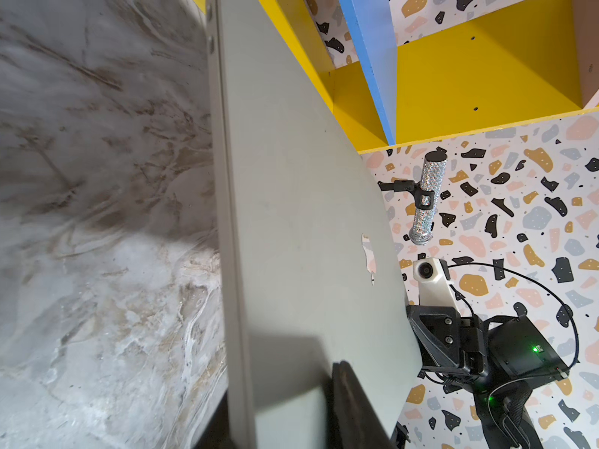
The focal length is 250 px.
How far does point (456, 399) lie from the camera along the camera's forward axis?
62.9 centimetres

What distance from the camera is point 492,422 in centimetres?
32.6

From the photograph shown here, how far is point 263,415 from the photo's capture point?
0.059 metres

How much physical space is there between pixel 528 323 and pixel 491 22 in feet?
1.442

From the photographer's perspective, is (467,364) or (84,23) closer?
(84,23)

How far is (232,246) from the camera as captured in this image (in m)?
0.071

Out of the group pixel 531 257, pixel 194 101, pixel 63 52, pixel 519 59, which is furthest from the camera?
pixel 531 257

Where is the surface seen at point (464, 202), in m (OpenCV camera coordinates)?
(0.453, -0.056, 0.706)

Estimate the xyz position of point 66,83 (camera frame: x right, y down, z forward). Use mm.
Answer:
(-151, -85, 164)

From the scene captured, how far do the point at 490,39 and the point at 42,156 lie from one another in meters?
0.592

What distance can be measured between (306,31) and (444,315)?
46.8cm

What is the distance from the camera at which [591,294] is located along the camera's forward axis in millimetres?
563

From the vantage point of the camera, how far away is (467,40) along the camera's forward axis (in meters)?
0.446

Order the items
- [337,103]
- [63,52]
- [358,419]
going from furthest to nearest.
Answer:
[337,103] > [63,52] > [358,419]

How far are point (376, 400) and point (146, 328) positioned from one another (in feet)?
0.592

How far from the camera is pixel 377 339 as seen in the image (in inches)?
6.63

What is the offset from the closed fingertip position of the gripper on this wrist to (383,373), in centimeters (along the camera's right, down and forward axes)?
(5.7, 3.9, 7.1)

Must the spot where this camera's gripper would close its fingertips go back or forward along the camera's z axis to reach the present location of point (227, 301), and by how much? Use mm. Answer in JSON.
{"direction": "back", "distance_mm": 27}

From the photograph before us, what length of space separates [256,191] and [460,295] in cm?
75.5

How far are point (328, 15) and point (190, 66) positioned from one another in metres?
0.435

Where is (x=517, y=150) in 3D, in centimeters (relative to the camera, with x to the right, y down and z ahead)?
(56.0, -17.7, 66.6)

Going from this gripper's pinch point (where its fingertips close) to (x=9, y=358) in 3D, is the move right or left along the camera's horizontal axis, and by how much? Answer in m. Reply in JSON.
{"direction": "left", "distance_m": 0.161}

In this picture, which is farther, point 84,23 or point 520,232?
point 520,232

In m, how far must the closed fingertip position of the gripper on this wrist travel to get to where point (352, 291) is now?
0.062

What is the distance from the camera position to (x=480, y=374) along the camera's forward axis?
0.289 m

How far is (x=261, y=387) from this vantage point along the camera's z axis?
6.2cm

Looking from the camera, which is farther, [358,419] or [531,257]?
[531,257]
